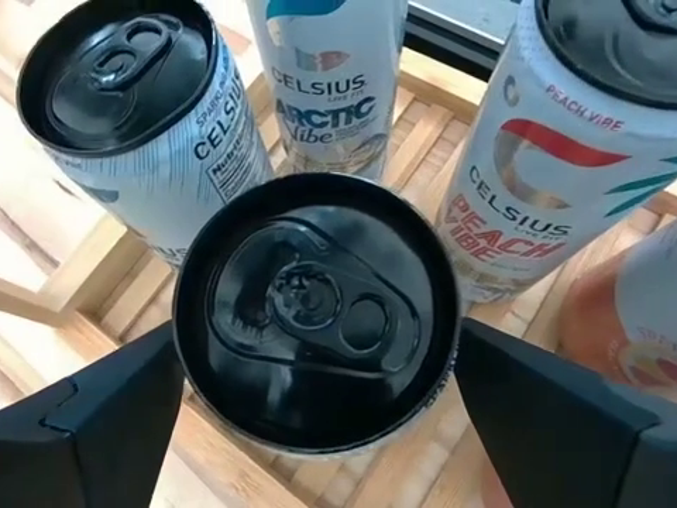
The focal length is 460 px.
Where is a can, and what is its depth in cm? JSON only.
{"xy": [136, 112], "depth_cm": 11.4}
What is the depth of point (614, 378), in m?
0.191
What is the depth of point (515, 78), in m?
0.112
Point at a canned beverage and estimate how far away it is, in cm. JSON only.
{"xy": [318, 316], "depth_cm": 8.8}
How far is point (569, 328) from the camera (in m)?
0.210
